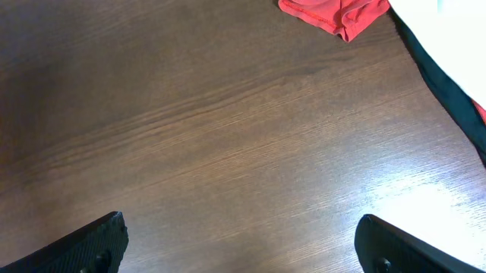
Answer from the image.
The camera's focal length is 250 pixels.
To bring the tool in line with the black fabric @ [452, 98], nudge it right.
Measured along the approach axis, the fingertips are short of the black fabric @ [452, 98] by 256 millimeters.
